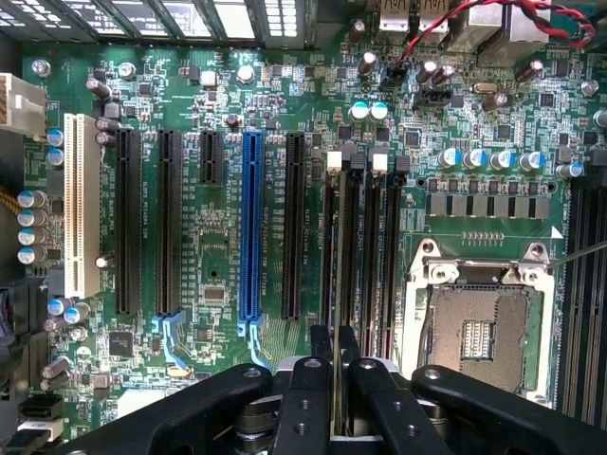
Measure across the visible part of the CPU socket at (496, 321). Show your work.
Physical size ≈ 7.8 cm
Edges: (402, 318), (552, 324)
Size in pixels = √((552 - 402)² + (324 - 318)²) = 150 px
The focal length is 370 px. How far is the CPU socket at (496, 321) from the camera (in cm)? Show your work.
Distance = focal length · physical size / size in pixels = 370 · 7.8 / 150 = 19.2 cm
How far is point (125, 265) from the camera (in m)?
0.181
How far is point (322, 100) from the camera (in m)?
0.185
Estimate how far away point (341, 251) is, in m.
0.183
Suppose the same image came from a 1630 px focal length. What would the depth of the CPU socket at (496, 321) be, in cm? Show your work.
Distance = focal length · physical size / size in pixels = 1630 · 7.8 / 150 = 84.8 cm
